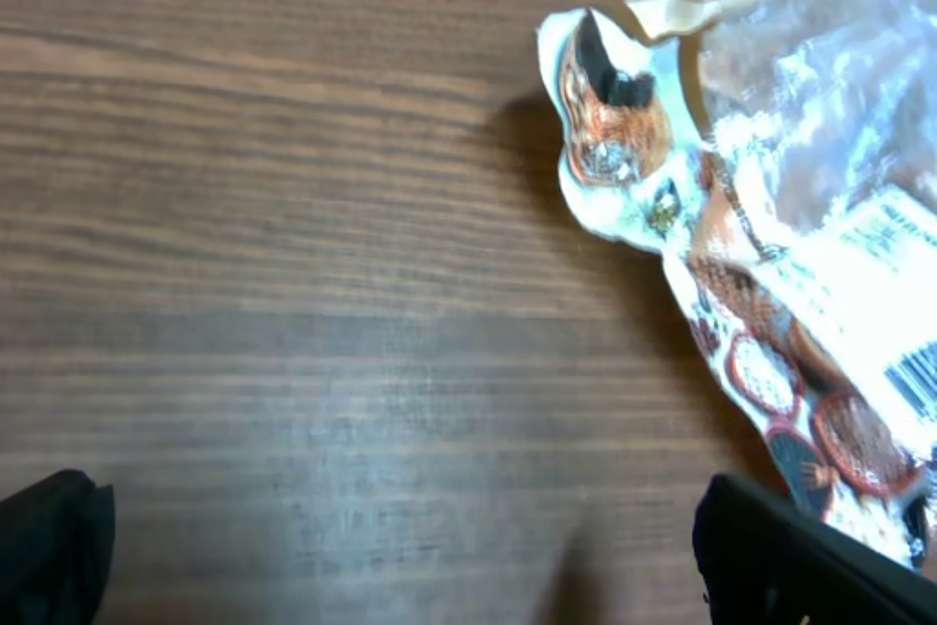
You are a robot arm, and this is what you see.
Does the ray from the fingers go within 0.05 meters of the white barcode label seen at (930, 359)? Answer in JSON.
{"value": false}

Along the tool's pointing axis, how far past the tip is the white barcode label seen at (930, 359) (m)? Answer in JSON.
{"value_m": 0.037}

